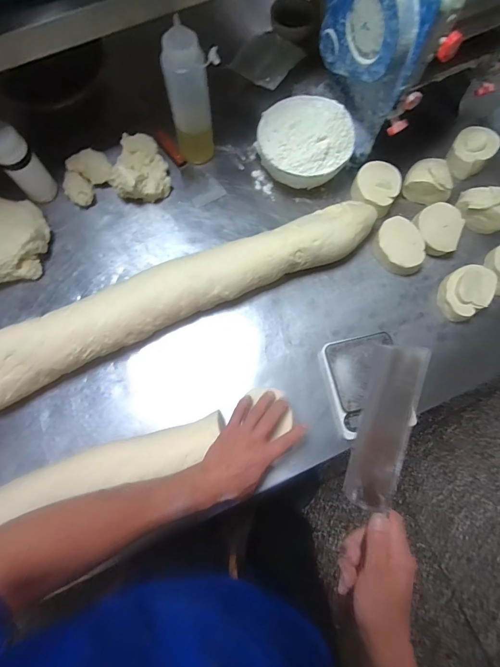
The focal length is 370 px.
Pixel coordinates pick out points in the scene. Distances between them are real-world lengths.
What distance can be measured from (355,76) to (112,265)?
22.67 inches

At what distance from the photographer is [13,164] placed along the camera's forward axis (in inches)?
26.97

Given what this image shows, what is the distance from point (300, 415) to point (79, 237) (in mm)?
588

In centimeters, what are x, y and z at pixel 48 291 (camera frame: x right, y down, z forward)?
(-39.9, -8.3, 72.6)

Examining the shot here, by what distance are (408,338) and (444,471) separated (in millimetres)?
1051

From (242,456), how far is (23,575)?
0.943 ft

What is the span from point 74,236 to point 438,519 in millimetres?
1594

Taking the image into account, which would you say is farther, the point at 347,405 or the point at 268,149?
the point at 268,149

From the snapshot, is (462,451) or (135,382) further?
(462,451)

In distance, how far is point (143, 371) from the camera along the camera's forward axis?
0.691 m

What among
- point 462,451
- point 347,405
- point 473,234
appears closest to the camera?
point 347,405

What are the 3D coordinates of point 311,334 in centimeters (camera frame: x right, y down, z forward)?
(12.1, 0.1, 71.5)

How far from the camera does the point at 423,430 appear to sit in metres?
1.514

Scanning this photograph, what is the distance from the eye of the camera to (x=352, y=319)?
28.34 inches

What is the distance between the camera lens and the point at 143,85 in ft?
2.678

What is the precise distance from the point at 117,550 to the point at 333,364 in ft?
1.434

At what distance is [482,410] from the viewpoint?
5.079 ft

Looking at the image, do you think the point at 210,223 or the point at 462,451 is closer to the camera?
the point at 210,223

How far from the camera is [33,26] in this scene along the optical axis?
53.8cm

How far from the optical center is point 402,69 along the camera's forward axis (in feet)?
1.898

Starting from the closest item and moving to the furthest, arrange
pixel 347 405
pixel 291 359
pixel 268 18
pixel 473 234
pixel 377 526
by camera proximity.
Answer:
pixel 377 526 → pixel 347 405 → pixel 291 359 → pixel 473 234 → pixel 268 18

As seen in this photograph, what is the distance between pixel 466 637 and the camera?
1.363m

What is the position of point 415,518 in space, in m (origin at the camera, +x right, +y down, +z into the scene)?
(0.649, 0.724, 1.432)
